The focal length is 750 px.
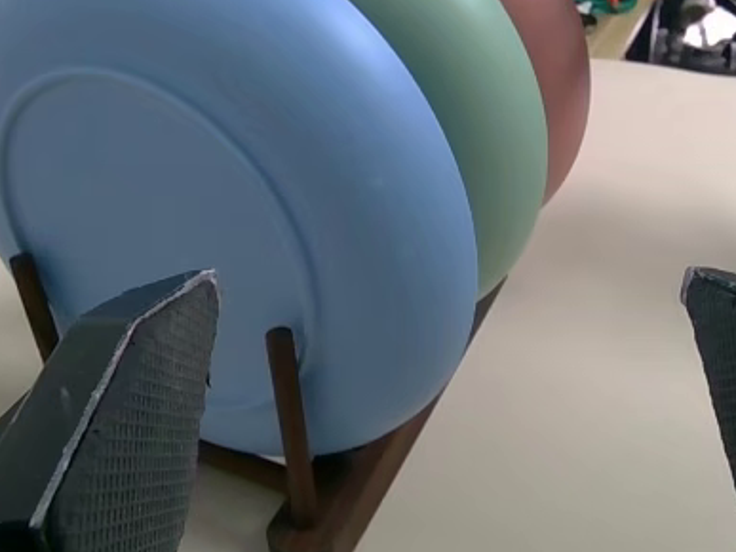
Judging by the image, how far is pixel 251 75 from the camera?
0.168 meters

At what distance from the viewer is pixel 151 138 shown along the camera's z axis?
0.190m

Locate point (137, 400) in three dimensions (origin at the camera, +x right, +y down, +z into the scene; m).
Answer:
(-0.023, 0.012, 0.075)

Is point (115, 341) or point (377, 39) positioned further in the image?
point (377, 39)

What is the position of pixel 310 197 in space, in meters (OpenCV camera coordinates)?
(-0.013, -0.019, 0.177)

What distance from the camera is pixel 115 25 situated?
0.175 meters

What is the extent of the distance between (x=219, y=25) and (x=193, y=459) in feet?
0.356

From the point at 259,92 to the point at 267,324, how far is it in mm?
70

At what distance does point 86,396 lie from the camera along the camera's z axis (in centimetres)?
6.7

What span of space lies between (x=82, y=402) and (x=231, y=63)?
11.7cm

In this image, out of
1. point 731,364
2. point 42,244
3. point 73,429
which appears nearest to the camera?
point 73,429

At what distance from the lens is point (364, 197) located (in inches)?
6.95

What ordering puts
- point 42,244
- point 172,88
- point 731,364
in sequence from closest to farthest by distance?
point 731,364 → point 172,88 → point 42,244

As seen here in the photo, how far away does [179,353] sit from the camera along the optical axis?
89 mm

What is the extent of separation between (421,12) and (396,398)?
11.0cm

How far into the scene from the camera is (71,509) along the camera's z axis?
6.2 cm

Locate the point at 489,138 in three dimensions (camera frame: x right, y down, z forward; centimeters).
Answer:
(3.6, -4.1, 22.2)

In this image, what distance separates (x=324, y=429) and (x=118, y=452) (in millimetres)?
162

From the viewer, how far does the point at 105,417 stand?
6.8 cm

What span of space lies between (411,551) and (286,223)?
141mm

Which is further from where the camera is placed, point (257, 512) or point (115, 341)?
point (257, 512)

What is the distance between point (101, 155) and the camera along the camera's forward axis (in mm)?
202

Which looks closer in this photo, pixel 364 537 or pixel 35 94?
pixel 35 94
